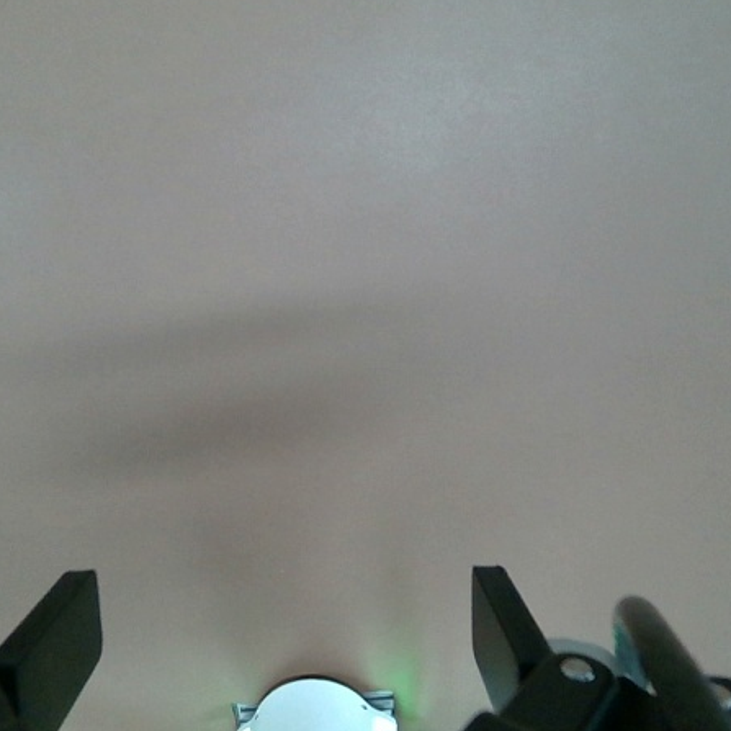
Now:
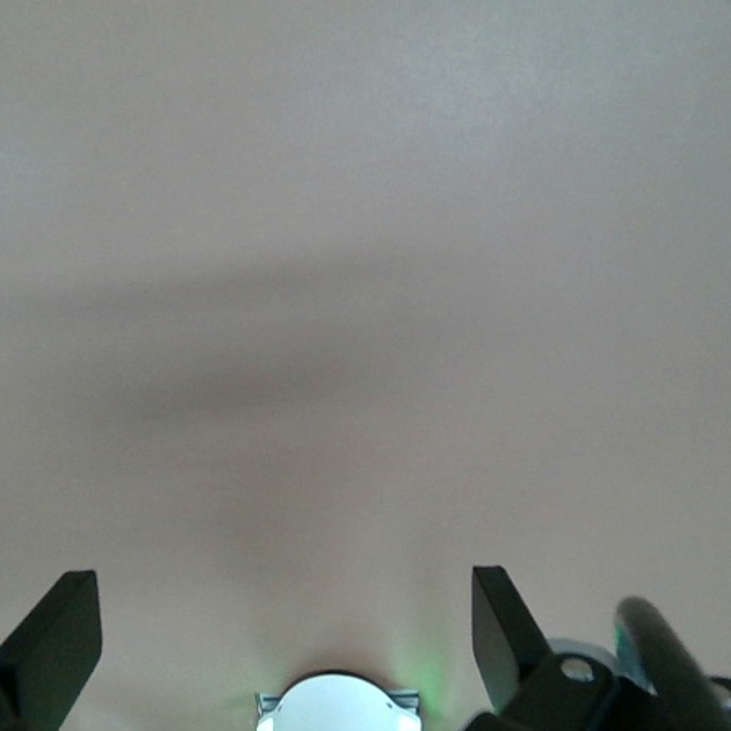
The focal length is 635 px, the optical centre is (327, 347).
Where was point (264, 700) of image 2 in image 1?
[241, 711]
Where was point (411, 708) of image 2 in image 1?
[386, 710]
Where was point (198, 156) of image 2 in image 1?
[157, 177]
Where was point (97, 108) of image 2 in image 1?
[60, 136]
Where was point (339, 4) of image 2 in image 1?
[283, 33]
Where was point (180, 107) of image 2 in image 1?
[139, 132]
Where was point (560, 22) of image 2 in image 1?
[486, 43]
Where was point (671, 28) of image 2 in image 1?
[587, 46]
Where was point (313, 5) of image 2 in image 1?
[259, 35]
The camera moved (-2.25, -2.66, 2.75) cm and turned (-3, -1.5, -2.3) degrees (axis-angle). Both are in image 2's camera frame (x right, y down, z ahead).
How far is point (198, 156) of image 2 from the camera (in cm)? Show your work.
In image 1: (157, 177)
Lens distortion: small
Without the rotation = (157, 177) rotated by (3, 1.5, 2.3) degrees = (180, 136)
Shift in y = 136 - 156 = -20 px
Pixels from centre = 136 - 347 = -211 px
Depth = (focal length * move down - pixels from centre * move ahead) / shift = (635 * (-2.66) - (-211) * 2.75) / (-20) = (-1689.1 - (-580.25)) / (-20) = -1108.85 / (-20) = 55.4 cm
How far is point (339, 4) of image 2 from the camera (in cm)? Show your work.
In image 1: (283, 33)
Lens distortion: small
Without the rotation = (283, 33) rotated by (3, 1.5, 2.3) degrees = (312, -10)
Shift in x = 312 - 339 = -27 px
Pixels from centre = 312 - 327 = -15 px
Depth = (focal length * move right - pixels from centre * move ahead) / shift = (635 * (-2.25) - (-15) * 2.75) / (-27) = (-1428.75 - (-41.25)) / (-27) = -1387.5 / (-27) = 51.4 cm
